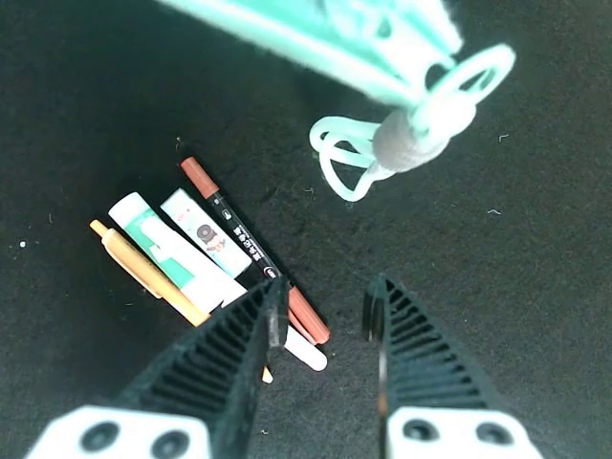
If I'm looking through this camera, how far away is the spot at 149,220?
10.4 inches or so.
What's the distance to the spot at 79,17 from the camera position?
It's roughly 10.7 inches from the lens.
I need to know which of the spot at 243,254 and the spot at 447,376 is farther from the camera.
Probably the spot at 243,254.
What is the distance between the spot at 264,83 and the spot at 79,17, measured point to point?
It's about 4.7 inches.
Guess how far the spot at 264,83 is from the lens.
It's 11.3 inches away.
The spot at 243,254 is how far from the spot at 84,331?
approx 4.3 inches
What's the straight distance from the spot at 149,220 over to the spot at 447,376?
Looks like 8.4 inches.
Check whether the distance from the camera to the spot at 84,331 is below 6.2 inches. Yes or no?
No
